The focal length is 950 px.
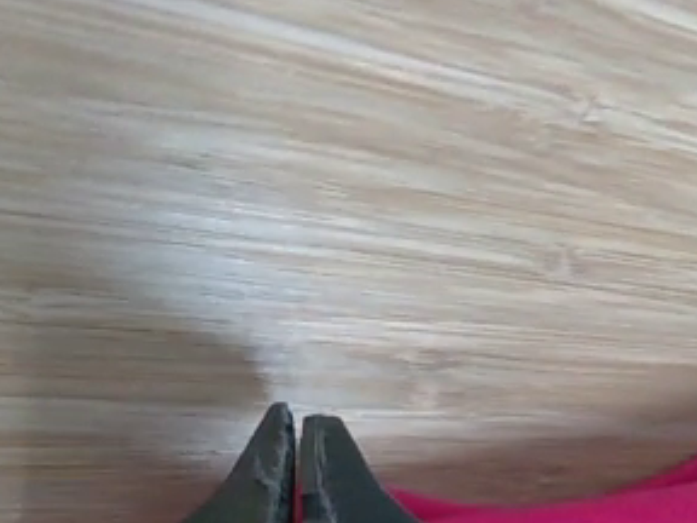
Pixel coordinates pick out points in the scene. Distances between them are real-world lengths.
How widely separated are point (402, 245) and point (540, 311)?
0.036 metres

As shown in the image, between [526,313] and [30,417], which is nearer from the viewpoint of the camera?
[30,417]

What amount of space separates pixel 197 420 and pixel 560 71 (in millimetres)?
90

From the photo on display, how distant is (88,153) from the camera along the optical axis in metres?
0.137

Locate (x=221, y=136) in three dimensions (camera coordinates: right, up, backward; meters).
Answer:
(-0.020, 0.019, -0.146)

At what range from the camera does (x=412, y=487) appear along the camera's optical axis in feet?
0.588

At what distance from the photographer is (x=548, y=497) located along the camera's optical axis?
19.7cm

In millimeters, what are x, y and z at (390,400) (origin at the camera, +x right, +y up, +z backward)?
(8, -25, -172)

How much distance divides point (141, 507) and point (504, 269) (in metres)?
0.078

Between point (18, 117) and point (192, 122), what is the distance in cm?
2.5

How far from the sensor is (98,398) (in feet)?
0.476

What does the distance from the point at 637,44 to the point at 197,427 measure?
109 mm

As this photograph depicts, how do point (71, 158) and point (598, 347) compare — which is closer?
point (71, 158)

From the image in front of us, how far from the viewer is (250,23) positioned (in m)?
0.145

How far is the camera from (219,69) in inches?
5.67

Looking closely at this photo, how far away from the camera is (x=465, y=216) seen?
0.172 meters

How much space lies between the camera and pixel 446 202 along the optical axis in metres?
0.169

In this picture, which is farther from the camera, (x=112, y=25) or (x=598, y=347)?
(x=598, y=347)

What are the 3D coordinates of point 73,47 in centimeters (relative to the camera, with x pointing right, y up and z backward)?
(-3.8, 3.0, -13.3)

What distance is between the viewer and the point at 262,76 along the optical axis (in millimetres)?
148
